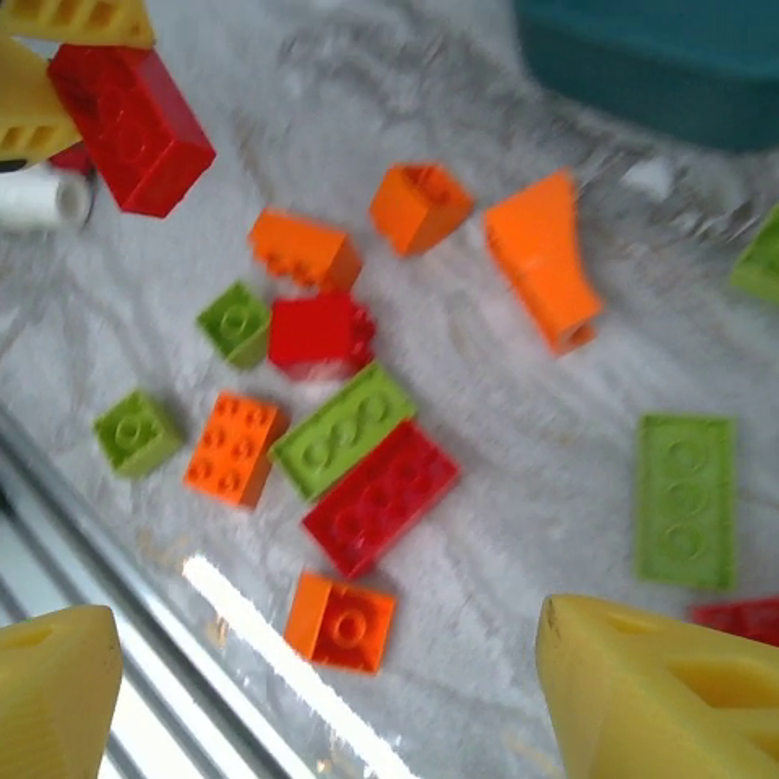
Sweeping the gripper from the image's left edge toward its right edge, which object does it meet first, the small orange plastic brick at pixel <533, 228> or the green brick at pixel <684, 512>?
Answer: the small orange plastic brick
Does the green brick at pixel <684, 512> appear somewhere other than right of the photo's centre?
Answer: no
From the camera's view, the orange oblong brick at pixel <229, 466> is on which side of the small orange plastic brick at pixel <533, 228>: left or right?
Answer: left
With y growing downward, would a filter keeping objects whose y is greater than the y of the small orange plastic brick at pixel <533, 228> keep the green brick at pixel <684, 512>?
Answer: yes
